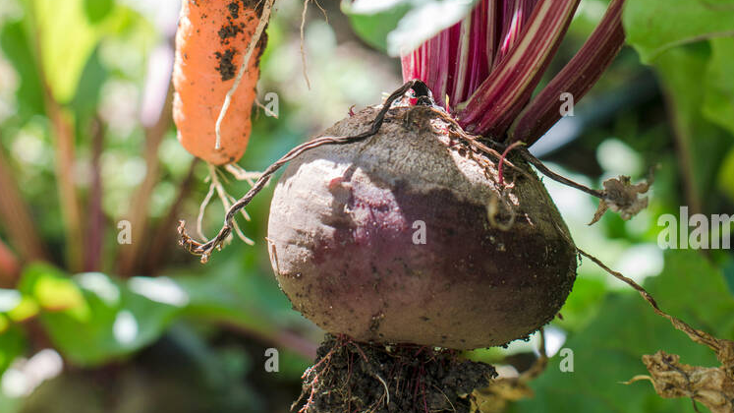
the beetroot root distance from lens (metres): 0.277
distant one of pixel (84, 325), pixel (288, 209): pixel (84, 325)
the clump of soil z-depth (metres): 0.299
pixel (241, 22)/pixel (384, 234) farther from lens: pixel (241, 22)
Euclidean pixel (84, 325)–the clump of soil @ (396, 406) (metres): 0.163
